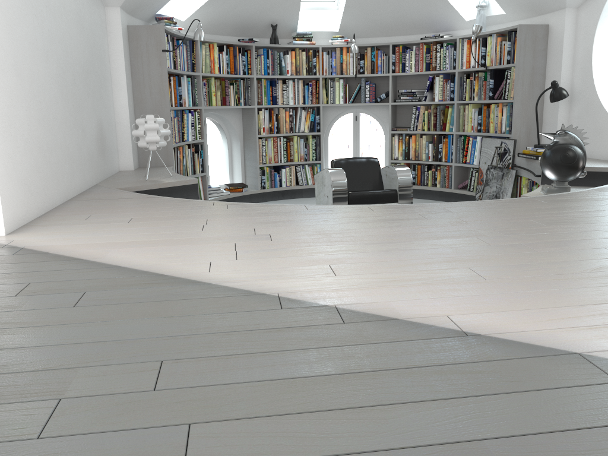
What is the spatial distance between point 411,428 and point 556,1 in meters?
5.52

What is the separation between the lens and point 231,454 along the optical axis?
2.88 ft

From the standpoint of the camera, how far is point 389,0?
6592mm

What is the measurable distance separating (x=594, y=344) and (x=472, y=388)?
0.39 meters

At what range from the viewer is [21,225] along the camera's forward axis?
8.76ft

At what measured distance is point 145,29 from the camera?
5054 millimetres

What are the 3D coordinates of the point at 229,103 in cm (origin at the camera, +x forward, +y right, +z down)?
(665, -94, -137)

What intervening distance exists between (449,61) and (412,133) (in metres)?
1.01

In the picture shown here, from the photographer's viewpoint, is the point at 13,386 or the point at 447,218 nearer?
the point at 13,386

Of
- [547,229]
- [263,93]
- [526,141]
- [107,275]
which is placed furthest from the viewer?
[263,93]

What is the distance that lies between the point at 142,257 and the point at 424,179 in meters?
5.54

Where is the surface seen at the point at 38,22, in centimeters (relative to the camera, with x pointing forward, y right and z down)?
(304, -153, -110)

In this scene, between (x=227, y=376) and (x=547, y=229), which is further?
(x=547, y=229)

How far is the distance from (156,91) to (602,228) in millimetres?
4163

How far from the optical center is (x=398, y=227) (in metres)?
2.46

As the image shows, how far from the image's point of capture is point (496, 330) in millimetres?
1330

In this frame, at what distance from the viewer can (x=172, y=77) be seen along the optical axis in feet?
18.1

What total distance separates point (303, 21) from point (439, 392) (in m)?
6.74

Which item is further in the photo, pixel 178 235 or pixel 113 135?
pixel 113 135

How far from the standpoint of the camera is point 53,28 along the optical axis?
130 inches

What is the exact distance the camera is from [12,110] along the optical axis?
2.63 meters

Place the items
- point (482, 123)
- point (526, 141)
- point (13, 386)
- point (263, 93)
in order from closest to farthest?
point (13, 386) → point (526, 141) → point (482, 123) → point (263, 93)

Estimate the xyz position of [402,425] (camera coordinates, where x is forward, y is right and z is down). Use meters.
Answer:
(0.95, 0.18, 0.38)
